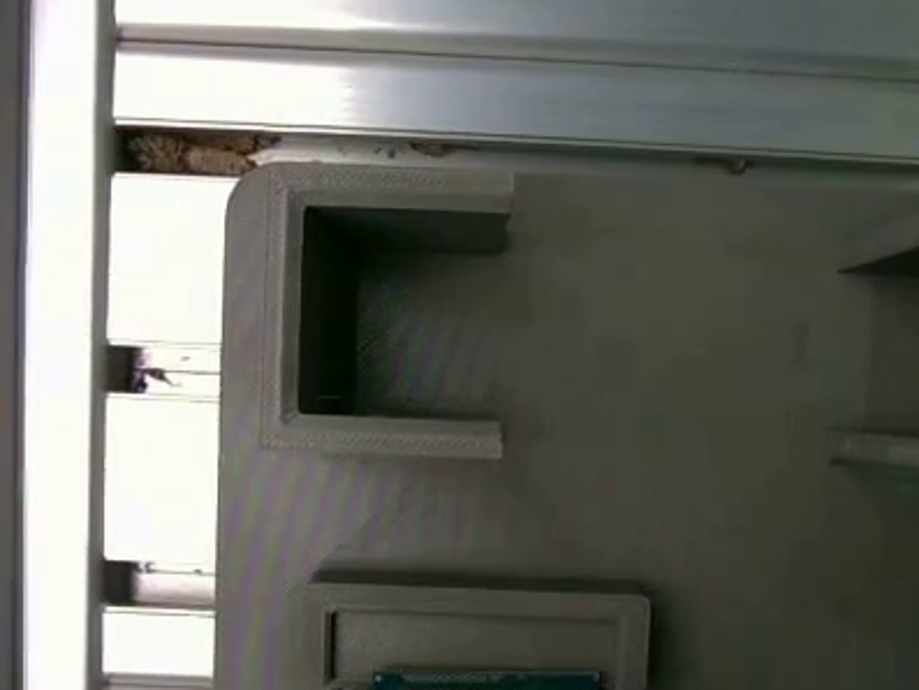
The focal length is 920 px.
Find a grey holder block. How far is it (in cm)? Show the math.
Position in the image: (369, 628)
Opposite edges: (309, 632), (647, 645)
Span in pixels = sqrt((647 - 309)^2 + (645 - 632)^2) = 338 px
Physical span ≈ 5.7 cm
Distance from the camera = focal length * physical span / span in pixels = 920 * 5.7 / 338 = 15.5 cm
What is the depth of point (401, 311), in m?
0.162
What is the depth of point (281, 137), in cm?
16.7
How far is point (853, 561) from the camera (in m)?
0.164
